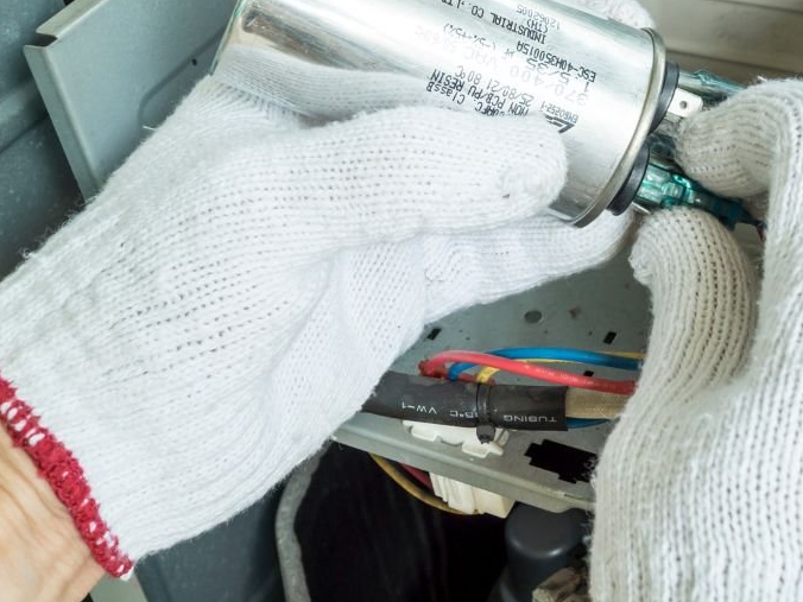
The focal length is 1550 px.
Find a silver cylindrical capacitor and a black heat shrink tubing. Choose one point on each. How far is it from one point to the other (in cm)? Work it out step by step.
Silver cylindrical capacitor: at (450, 40), depth ≈ 38.1 cm
Black heat shrink tubing: at (469, 403), depth ≈ 41.7 cm
Gap across the image ≈ 9.5 cm
Depth gap = 41.7 - 38.1 = 3.6 cm
Total distance = √(gap across the image² + depth gap²) = √(9.5² + 3.6²) = 10.2 cm
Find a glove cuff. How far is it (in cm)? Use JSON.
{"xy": [37, 447], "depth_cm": 37.3}
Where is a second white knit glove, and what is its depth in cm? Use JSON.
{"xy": [260, 290], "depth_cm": 37.8}
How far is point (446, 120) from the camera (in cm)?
37.7
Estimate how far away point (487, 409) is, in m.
0.414
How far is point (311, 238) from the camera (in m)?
0.383
